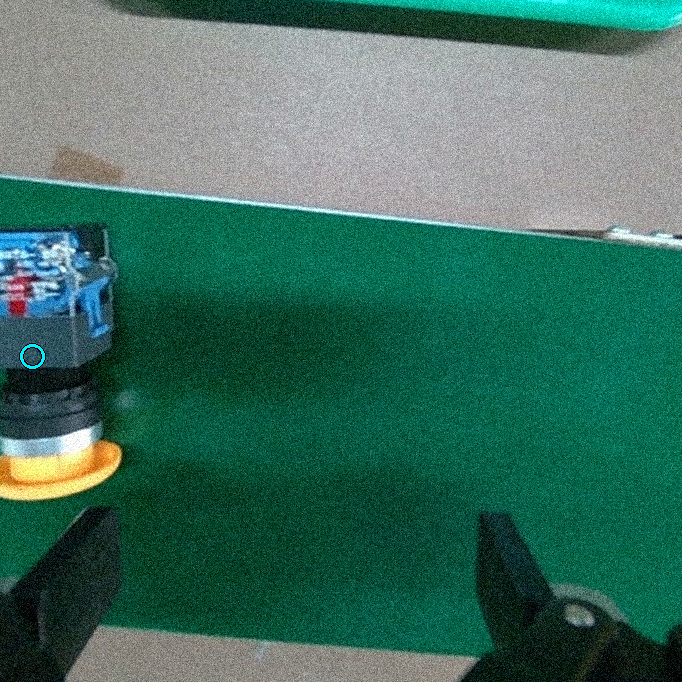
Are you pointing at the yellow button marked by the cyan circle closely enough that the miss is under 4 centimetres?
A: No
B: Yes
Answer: A
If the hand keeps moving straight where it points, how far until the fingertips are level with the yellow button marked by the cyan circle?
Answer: 1.4 centimetres
